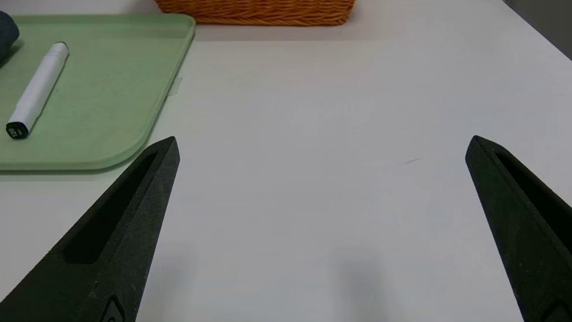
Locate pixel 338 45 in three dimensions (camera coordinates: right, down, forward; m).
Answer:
(0.058, -0.126, 0.411)

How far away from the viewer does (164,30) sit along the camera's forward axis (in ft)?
1.430

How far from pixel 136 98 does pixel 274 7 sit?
19.6 centimetres

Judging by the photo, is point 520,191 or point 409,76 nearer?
point 520,191

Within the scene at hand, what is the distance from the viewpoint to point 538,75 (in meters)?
0.360

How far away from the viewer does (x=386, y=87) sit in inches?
13.60

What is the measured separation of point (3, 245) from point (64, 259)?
19.3 centimetres

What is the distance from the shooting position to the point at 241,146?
284 millimetres

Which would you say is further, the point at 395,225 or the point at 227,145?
the point at 227,145

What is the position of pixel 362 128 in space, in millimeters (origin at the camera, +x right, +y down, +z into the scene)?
(61, -26, 300)

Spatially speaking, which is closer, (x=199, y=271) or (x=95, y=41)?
(x=199, y=271)

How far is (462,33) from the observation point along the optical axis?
431 millimetres

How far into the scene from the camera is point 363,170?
26.4cm

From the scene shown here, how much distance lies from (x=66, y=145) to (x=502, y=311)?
0.997 ft

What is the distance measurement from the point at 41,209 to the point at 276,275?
15.9 cm

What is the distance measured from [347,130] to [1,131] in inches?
10.78

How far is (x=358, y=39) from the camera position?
0.420 metres

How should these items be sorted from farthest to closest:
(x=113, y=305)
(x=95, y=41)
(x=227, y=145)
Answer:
(x=95, y=41) → (x=227, y=145) → (x=113, y=305)

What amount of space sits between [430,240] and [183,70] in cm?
27.6

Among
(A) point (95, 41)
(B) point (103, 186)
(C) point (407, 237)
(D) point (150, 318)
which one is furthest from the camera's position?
(A) point (95, 41)

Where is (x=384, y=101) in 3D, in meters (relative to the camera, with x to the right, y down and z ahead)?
(0.086, -0.052, 0.329)

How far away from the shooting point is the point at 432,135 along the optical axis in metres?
0.292

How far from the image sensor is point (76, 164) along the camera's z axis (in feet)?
0.863
